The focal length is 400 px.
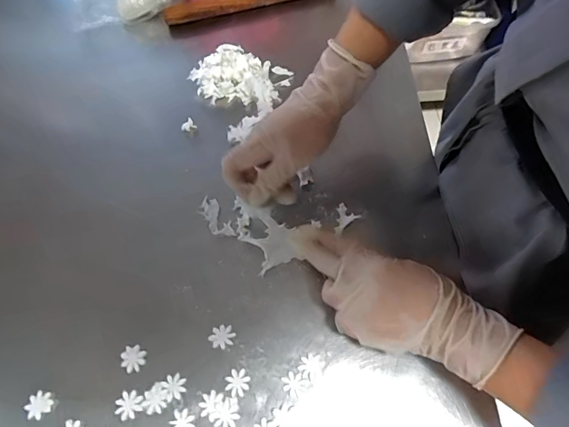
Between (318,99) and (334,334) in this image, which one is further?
(334,334)

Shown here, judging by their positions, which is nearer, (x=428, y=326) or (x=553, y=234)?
(x=553, y=234)

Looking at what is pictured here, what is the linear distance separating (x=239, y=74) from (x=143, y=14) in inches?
7.11

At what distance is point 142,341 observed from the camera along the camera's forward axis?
352 mm

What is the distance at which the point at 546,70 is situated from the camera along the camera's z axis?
0.171m

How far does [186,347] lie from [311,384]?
11.2 centimetres

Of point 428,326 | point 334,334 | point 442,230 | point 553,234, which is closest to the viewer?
point 553,234

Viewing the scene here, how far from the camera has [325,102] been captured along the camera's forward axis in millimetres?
315

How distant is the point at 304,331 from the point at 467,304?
13.6cm

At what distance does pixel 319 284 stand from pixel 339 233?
0.055 metres

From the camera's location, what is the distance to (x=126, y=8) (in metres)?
0.519

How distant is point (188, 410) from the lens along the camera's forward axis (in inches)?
12.80

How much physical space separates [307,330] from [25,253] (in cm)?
45.5

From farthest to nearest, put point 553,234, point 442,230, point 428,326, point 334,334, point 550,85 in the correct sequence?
point 442,230 → point 334,334 → point 428,326 → point 553,234 → point 550,85

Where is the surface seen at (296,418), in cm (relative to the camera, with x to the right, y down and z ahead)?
(1.0, 16.3, 31.9)

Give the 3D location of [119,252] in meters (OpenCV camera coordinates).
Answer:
(-0.260, 0.062, 0.628)

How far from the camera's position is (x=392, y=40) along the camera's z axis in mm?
308

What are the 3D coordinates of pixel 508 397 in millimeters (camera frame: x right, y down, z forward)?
(147, 121, 262)

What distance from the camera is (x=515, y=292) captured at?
0.297 m

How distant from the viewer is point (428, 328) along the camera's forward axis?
0.972 feet

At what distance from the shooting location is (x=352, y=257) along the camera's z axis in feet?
1.084

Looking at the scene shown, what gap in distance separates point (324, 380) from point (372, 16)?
11.32 inches

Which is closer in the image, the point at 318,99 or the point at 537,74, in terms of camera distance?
the point at 537,74
